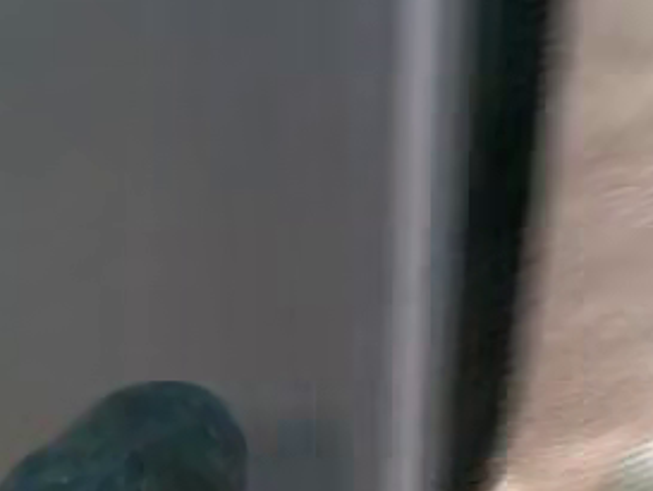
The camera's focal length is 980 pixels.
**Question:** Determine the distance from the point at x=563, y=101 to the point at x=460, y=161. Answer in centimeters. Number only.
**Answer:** 1.6

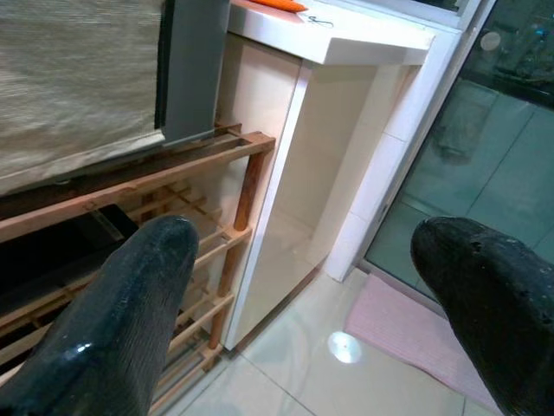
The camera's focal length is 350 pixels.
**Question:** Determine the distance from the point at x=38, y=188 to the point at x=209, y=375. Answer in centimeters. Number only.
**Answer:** 70.4

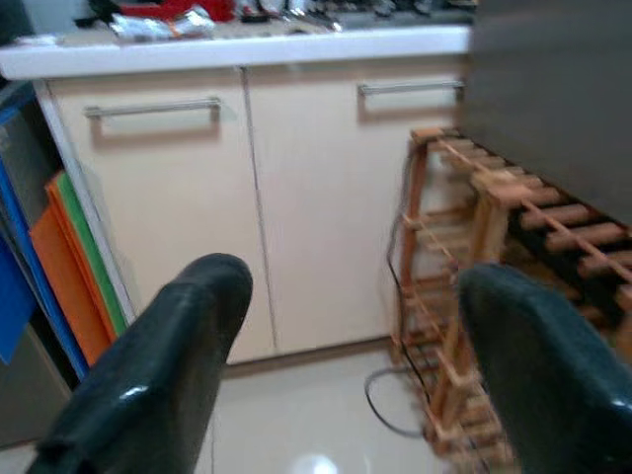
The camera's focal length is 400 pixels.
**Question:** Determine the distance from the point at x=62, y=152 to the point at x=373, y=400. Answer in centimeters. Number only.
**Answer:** 78.8

